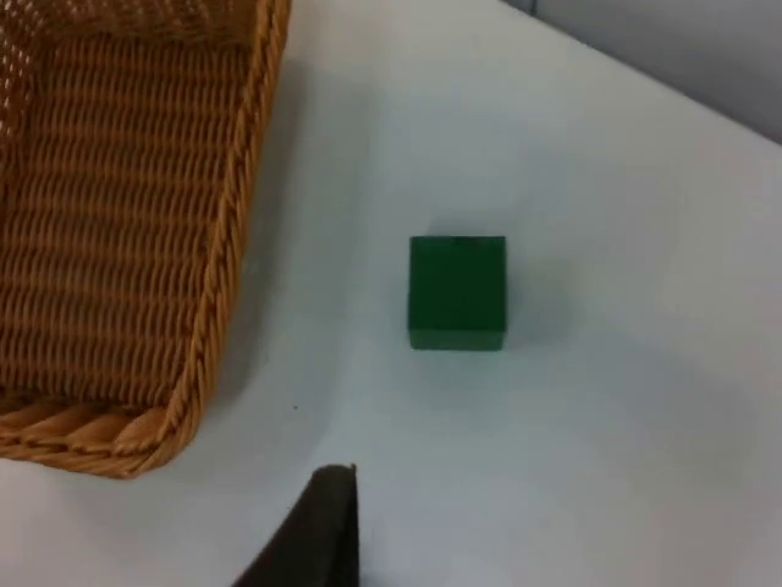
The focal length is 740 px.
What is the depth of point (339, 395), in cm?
40.6
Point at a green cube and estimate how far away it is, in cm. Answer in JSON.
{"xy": [457, 300], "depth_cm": 36.3}
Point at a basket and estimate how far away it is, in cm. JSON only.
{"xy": [137, 100], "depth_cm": 45.1}
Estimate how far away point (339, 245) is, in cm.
42.8
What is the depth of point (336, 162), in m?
0.442
